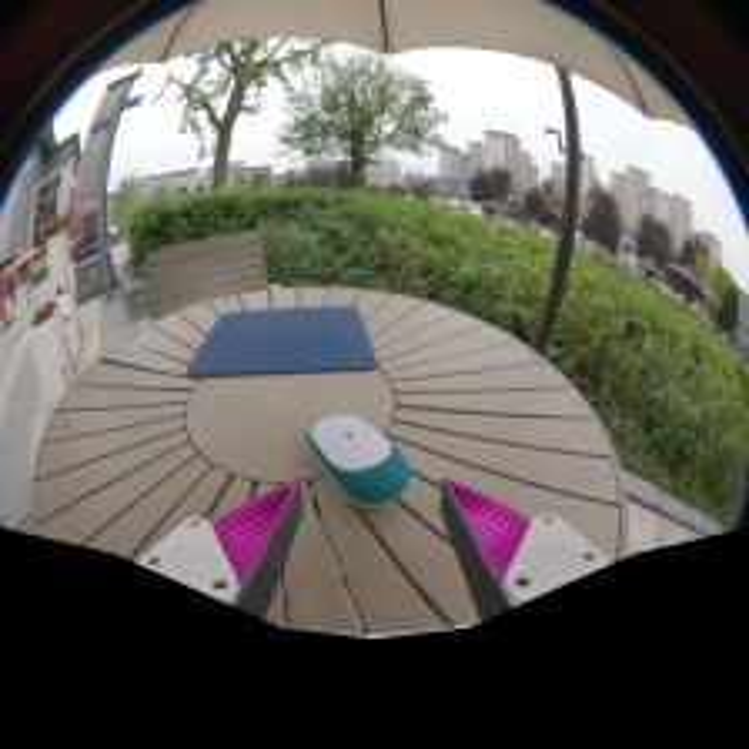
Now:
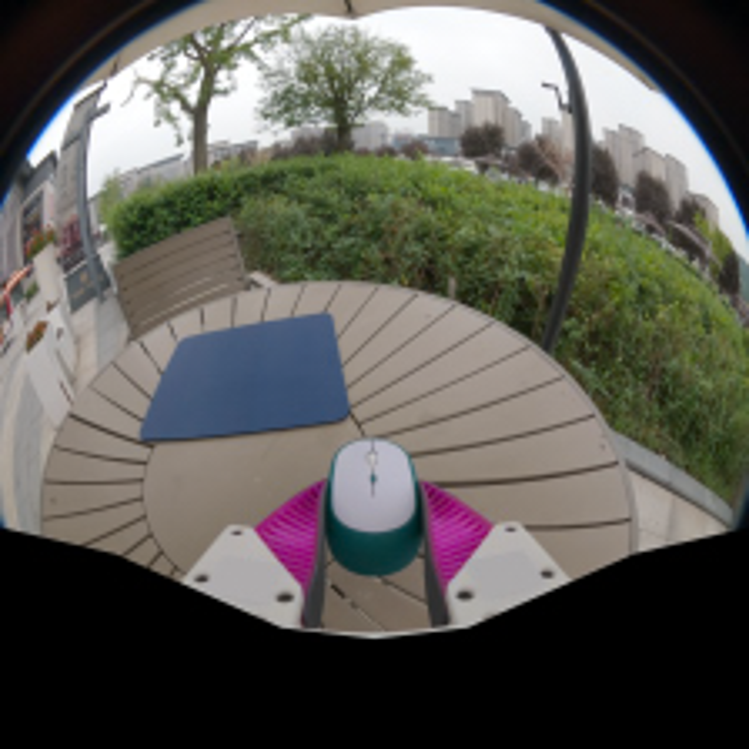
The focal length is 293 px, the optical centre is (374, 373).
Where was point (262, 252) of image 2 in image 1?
[273, 274]
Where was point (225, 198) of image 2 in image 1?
[241, 218]
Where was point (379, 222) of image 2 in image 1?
[387, 256]
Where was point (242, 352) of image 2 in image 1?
[283, 324]
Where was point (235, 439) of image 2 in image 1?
[281, 376]
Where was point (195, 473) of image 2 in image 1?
[243, 396]
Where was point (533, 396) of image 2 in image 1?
[519, 370]
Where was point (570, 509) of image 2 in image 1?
[556, 440]
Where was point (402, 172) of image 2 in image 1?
[412, 210]
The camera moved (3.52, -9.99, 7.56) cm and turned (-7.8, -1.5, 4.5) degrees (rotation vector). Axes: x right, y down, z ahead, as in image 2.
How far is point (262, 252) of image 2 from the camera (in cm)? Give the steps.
Match in image 1: (273, 274)
Lens distortion: too large to triangulate
Estimated depth: about 225.4 cm
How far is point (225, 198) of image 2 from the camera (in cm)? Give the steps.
Match in image 1: (241, 218)
Lens distortion: too large to triangulate
Estimated depth: about 258.3 cm
